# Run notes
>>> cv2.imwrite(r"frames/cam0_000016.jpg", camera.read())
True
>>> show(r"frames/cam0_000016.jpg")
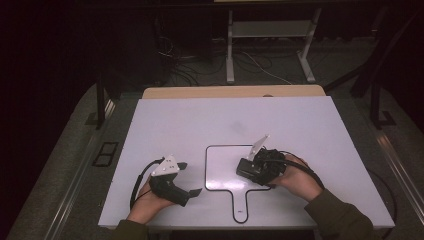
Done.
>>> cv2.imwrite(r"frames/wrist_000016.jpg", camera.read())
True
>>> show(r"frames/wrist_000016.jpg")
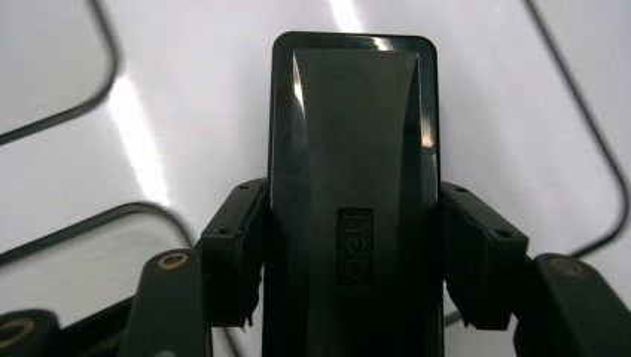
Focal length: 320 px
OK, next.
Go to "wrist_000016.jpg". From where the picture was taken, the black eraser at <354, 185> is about 3.0 inches away.
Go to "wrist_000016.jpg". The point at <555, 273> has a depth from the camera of 2.3 inches.
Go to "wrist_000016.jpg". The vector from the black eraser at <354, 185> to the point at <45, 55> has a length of 5.0 inches.
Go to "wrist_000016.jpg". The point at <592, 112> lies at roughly 5.3 inches from the camera.
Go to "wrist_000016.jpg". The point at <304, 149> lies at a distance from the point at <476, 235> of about 1.7 inches.
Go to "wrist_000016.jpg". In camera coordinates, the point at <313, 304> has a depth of 2.9 inches.
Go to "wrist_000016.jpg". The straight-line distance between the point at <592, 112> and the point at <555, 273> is 4.5 inches.
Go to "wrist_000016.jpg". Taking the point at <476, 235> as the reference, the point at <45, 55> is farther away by 2.1 inches.
